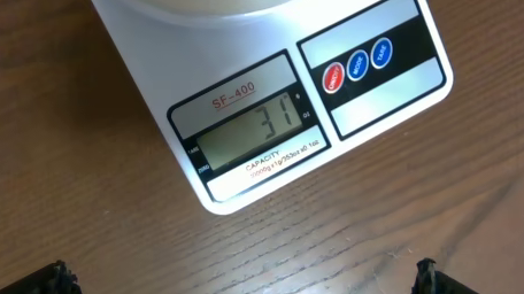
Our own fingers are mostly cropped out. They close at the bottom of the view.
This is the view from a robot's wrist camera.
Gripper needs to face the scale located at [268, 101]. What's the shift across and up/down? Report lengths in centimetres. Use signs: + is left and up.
[-1.1, 1.5]
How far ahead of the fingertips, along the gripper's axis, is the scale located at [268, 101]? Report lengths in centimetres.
11.2
